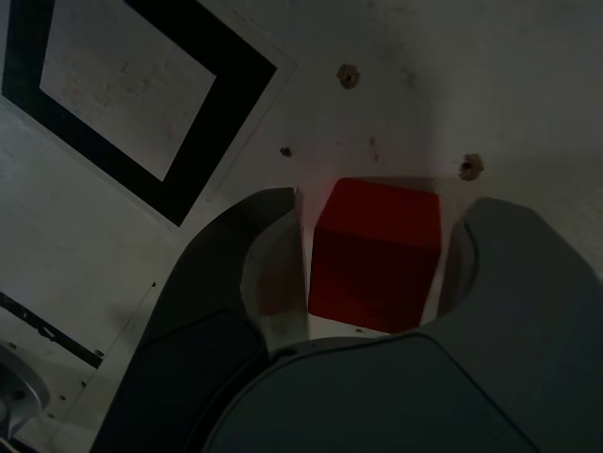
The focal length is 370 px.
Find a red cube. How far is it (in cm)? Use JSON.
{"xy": [378, 244], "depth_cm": 11.1}
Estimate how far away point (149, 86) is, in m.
0.154
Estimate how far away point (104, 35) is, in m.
0.148
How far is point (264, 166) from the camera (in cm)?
15.9
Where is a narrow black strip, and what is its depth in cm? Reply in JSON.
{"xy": [44, 329], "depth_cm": 28.9}
